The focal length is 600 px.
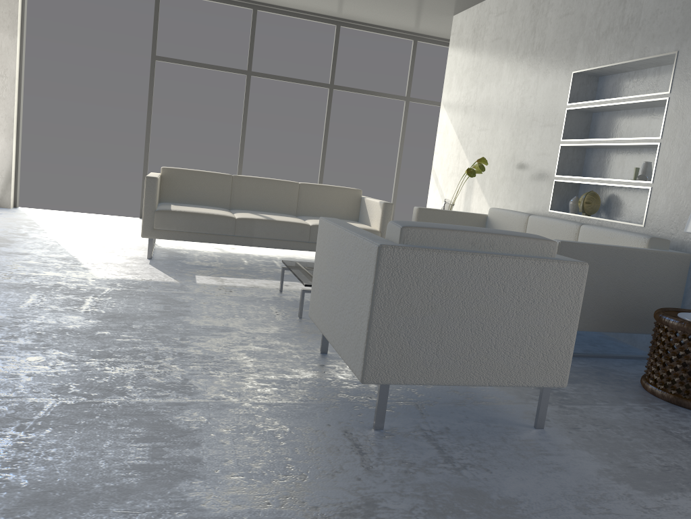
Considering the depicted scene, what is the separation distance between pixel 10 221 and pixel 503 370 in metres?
4.89

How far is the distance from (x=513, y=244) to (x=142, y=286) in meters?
2.29

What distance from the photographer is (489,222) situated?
468 centimetres

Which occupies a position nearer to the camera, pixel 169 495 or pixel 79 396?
pixel 169 495

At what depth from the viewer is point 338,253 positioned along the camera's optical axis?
2203 millimetres

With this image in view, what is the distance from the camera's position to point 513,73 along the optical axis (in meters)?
4.97

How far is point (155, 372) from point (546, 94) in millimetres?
3593

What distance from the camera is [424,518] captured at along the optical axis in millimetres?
1437

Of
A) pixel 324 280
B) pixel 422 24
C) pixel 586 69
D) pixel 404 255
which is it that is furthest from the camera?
pixel 422 24

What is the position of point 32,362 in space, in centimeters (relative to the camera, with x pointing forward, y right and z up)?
(211, -110, -36)

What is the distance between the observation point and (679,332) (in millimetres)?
2507

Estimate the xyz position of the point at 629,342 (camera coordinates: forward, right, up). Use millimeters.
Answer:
(3504, 1661, -488)

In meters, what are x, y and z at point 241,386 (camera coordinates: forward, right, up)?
(2.12, -0.37, -0.45)

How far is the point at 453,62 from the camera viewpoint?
610 centimetres

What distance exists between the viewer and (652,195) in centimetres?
342

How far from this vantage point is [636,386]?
270cm

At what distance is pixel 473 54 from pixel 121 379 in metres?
4.75

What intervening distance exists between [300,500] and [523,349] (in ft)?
3.01

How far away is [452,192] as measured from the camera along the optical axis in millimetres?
5886

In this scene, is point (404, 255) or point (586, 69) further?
point (586, 69)

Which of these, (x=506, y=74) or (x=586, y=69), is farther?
(x=506, y=74)

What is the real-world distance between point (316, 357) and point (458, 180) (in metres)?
3.64

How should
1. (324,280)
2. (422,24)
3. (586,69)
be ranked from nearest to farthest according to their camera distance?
(324,280) → (586,69) → (422,24)
